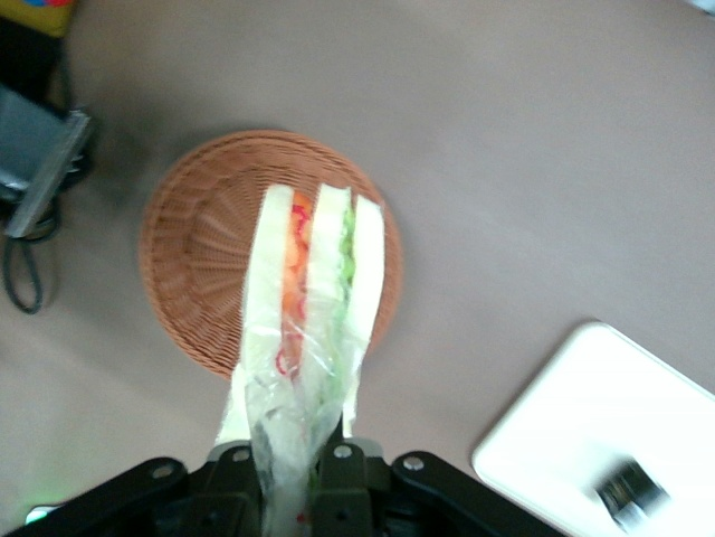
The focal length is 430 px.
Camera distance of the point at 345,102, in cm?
48.4 centimeters.
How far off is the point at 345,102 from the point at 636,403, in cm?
52.8 centimeters.
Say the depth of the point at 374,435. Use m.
0.590 meters.
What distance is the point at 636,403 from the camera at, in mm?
563 millimeters.
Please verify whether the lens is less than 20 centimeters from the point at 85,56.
No.
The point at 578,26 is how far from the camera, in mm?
457 millimeters.
